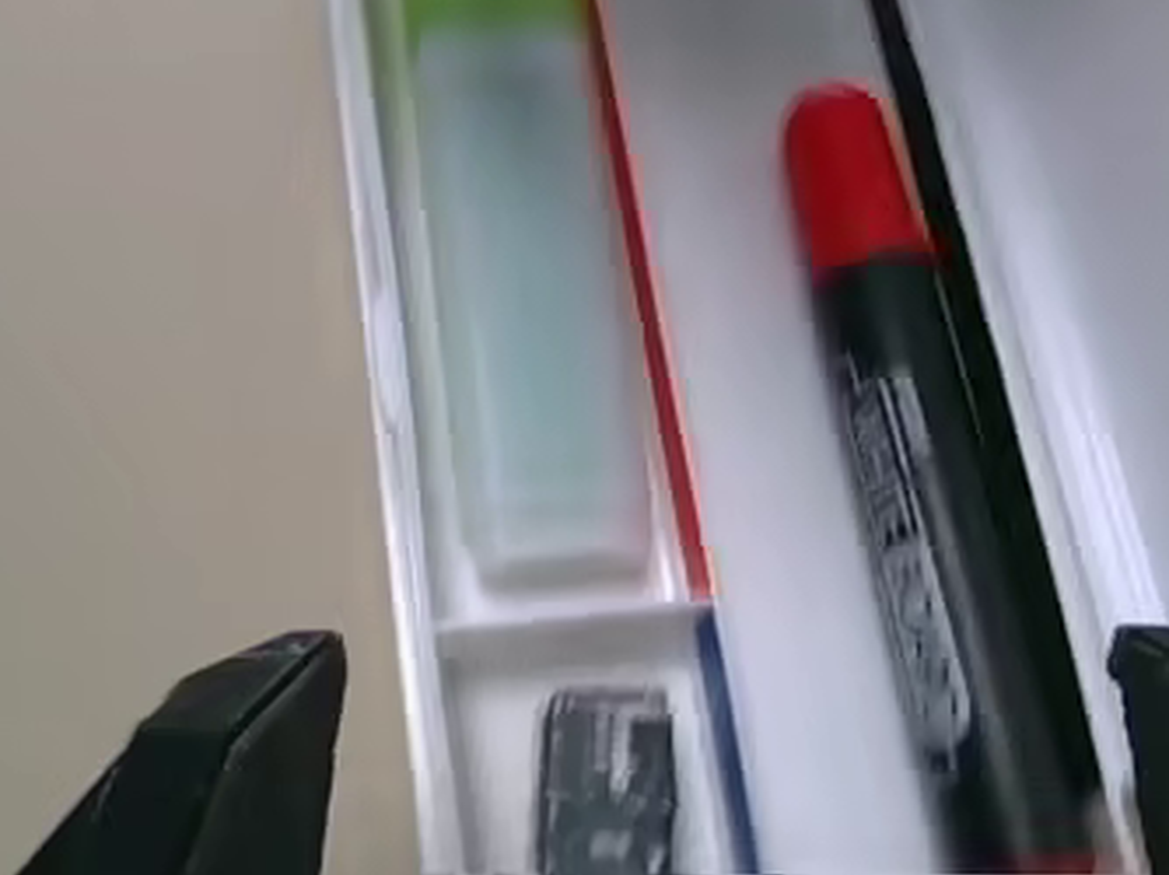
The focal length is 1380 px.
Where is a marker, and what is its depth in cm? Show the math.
Location: (1006, 810)
Endpoints: (858, 505), (986, 470)
Size in pixels = √((986 - 858)² + (505 - 470)²) = 133 px
Physical size ≈ 1.8 cm
Depth = focal length · physical size / size in pixels = 1380 · 1.8 / 133 = 18.7 cm
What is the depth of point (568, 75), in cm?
20.2
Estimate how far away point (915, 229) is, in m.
0.200
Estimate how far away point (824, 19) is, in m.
0.222
